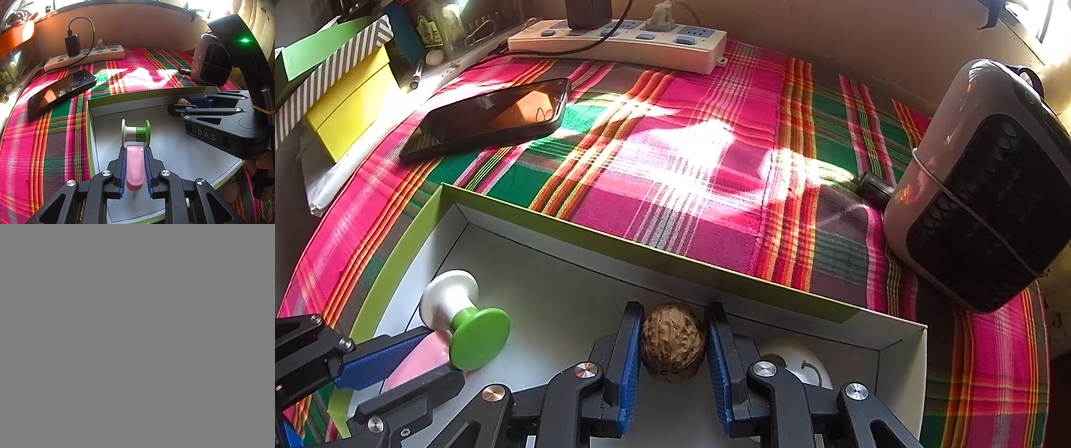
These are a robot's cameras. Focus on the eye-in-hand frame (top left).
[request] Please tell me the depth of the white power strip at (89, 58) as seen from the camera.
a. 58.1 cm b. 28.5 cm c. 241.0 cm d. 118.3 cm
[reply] b.
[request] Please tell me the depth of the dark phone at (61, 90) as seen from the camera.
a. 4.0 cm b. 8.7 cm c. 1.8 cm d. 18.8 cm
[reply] d.
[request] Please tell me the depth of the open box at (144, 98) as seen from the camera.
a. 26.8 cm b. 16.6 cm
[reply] b.
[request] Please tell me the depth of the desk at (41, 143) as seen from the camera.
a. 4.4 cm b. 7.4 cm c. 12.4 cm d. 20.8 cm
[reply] c.
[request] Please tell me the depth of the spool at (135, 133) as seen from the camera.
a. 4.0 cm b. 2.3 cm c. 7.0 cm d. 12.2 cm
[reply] d.
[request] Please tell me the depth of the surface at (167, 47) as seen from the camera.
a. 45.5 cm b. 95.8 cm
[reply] a.
